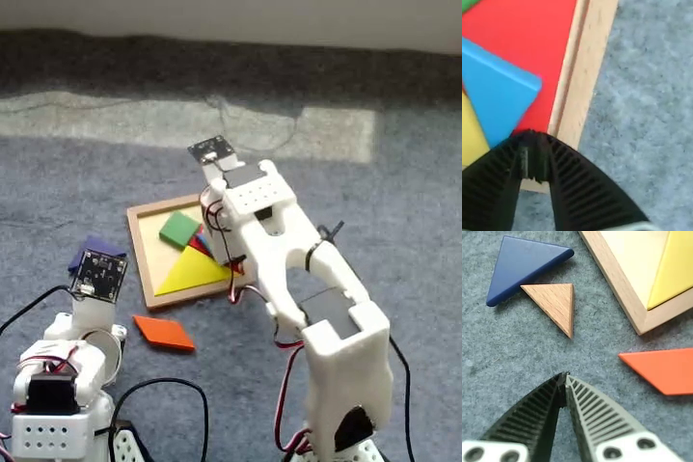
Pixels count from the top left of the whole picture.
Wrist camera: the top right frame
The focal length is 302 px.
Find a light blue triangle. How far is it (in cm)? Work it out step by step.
Pixel: (497, 91)
Opposite edges: (465, 92), (521, 68)
Span in pixels = √((521 − 465)² + (92 − 68)²) = 61 px
Real span ≈ 2.0 cm
Depth = focal length × real span / span in pixels = 302 × 2.0 / 61 = 9.9 cm
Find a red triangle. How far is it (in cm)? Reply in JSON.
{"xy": [534, 20], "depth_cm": 9.9}
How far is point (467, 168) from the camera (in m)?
0.097
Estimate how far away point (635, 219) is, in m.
0.081
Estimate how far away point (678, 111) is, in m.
0.123
